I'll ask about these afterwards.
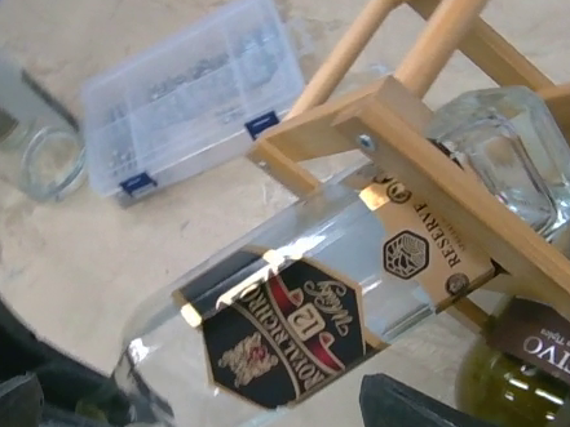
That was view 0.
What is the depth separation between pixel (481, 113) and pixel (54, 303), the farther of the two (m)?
0.257 metres
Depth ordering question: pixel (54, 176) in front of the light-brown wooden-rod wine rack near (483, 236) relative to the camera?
Nope
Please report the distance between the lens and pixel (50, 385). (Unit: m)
0.255 metres
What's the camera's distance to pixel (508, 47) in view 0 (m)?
0.318 metres
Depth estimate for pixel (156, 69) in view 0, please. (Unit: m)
0.513 metres
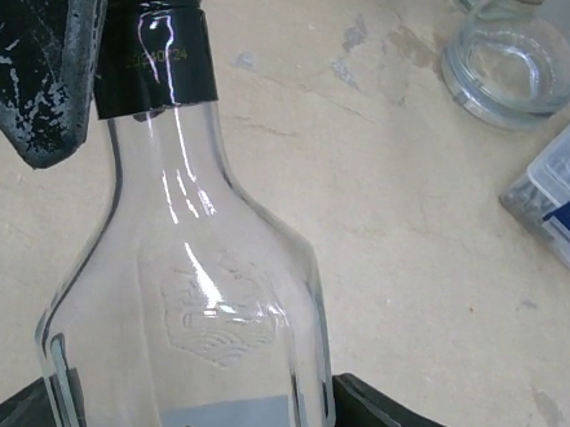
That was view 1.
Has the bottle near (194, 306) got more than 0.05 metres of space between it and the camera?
Yep
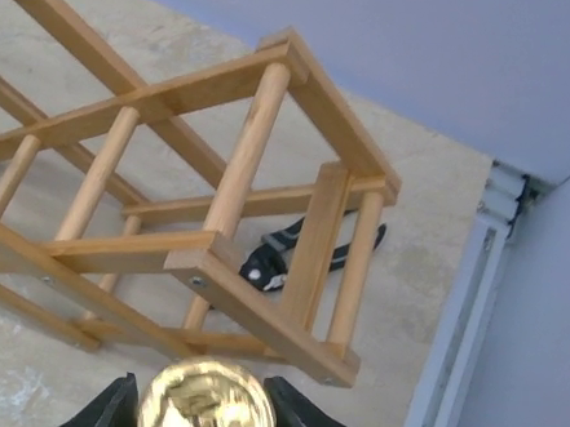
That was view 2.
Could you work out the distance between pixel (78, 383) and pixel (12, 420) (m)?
0.053 metres
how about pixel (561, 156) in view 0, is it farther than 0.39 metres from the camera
Nope
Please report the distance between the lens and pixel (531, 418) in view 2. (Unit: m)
0.391 metres
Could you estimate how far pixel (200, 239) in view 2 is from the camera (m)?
0.212 metres
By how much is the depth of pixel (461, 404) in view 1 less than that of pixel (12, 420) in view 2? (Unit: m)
0.063 metres
